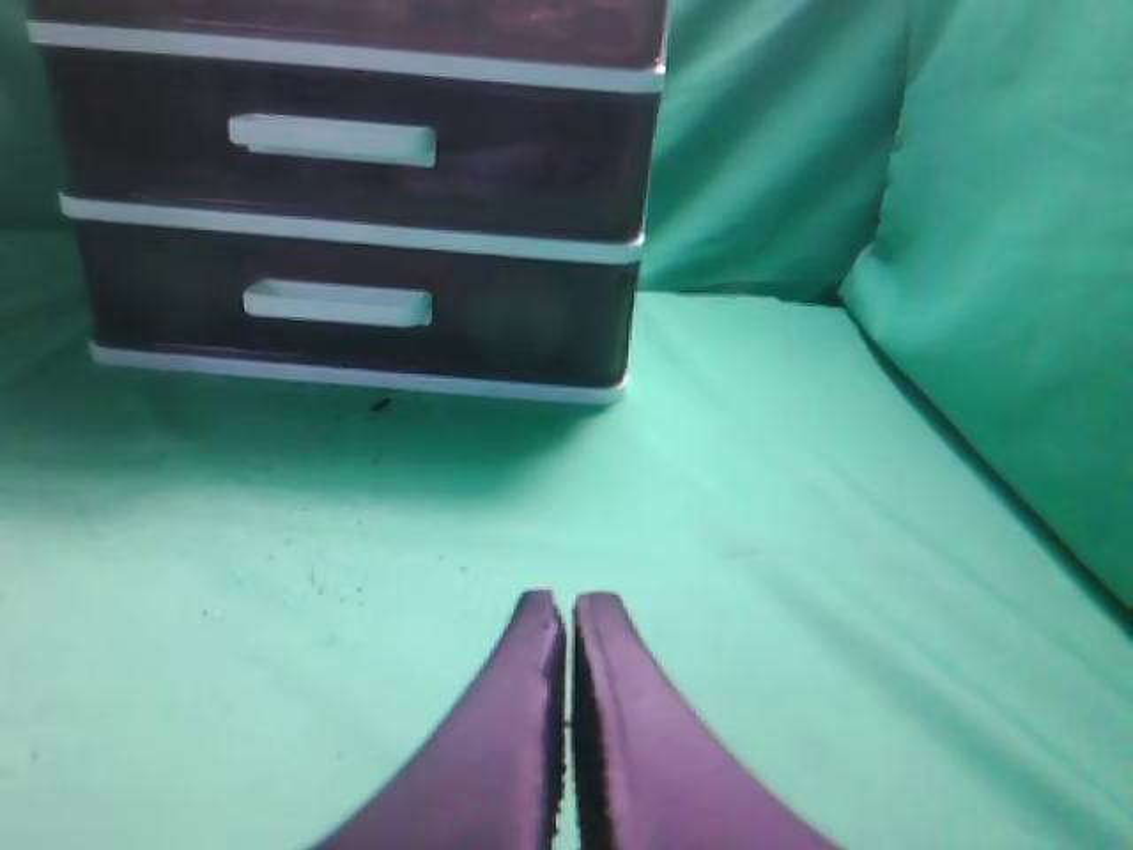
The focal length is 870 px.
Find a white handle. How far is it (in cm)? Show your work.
Pixel: (266, 133)
Edge pixels: (228, 131), (434, 148)
Apparent span = sqrt((434 - 228)^2 + (148 - 131)^2) = 207 px
True span ≈ 11.0 cm
Depth = focal length * true span / apparent span = 870 * 11.0 / 207 = 46.2 cm
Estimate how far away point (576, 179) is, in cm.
45.6
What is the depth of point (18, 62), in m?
0.682
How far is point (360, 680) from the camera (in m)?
0.324
